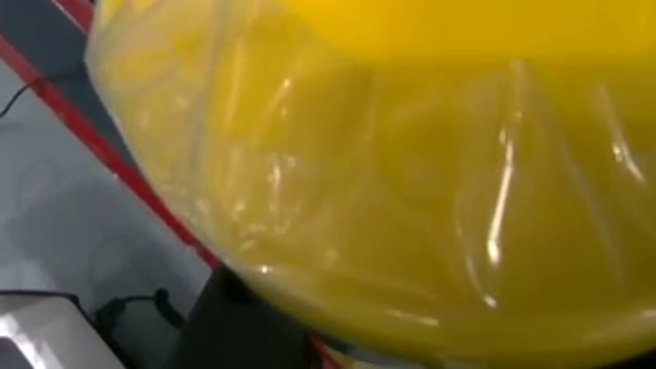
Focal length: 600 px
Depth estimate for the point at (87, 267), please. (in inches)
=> 46.9
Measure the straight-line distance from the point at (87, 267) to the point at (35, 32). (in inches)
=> 18.1
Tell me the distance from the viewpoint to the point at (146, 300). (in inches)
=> 46.2
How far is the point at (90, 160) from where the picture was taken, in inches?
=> 49.0
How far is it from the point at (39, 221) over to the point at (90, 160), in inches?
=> 5.7
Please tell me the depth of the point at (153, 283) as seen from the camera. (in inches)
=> 46.6
